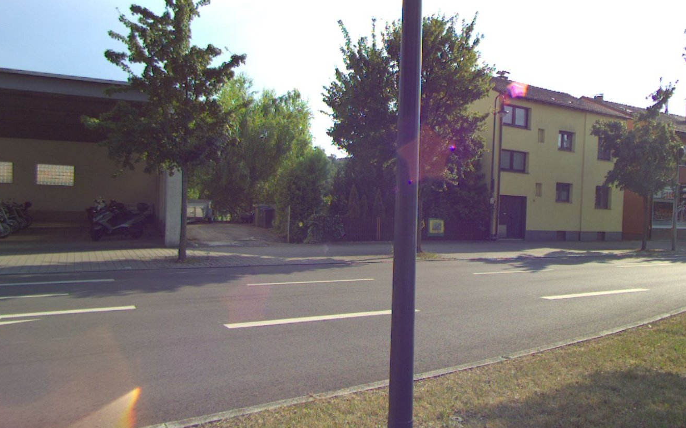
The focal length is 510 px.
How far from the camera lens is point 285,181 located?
2346 centimetres

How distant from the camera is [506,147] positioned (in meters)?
26.0

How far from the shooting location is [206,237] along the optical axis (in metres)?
18.6

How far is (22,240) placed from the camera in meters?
17.1

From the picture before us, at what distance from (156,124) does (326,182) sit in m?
13.8

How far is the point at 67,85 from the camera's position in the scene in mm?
16161

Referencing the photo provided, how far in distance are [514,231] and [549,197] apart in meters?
2.97

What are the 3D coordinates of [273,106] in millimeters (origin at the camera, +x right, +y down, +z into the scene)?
(-4176, -6229, 31053)

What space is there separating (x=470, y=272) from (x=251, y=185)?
667 inches

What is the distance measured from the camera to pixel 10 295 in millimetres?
8339

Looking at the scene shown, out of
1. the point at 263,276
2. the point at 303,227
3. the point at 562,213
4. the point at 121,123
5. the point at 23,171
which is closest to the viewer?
the point at 263,276

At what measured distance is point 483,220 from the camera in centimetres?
2546

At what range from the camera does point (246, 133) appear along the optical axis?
27.3 meters

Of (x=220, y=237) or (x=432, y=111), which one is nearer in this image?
(x=432, y=111)

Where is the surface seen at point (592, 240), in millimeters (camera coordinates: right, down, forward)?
(12786, 1312, 25817)

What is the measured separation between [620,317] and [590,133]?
2444cm

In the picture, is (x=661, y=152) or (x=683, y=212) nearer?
(x=661, y=152)

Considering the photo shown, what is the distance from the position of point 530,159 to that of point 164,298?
73.9 feet

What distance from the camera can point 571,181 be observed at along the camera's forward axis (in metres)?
28.1

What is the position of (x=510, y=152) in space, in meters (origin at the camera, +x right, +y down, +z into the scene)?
(8.50, -3.00, 25.67)

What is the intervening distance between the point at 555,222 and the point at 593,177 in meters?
3.92

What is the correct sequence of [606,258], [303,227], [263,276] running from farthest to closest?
[303,227]
[606,258]
[263,276]

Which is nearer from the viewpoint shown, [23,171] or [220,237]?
[220,237]
